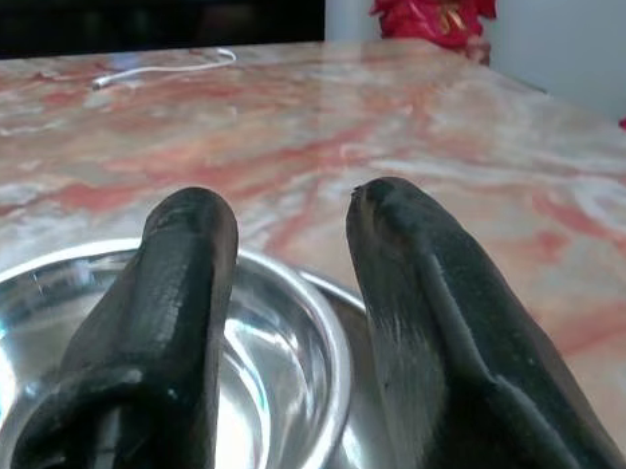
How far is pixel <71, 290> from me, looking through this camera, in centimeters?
20.4 centimeters.
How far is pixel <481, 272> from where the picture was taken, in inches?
2.8 inches.
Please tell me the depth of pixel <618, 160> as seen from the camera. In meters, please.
0.454 meters.
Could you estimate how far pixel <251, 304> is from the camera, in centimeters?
19.9 centimeters.
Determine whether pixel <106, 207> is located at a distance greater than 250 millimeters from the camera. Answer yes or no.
Yes.
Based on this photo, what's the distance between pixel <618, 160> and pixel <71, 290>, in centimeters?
42.7 centimeters.
